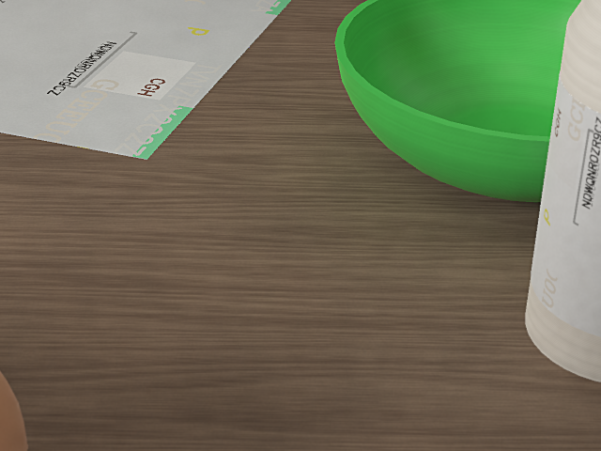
what is distance of pixel (37, 2) to the camera
In meters, please. Answer in a sentence. It's roughly 0.530 m from the lens.
Work out how far pixel (444, 304) is from the camera's viewpoint. In meters, please. Tell me briefly. Close to 0.342 m.
Pixel (103, 392) is how far from the camera? In meters, please. Answer in a sentence. The camera is 0.309 m from pixel (103, 392).
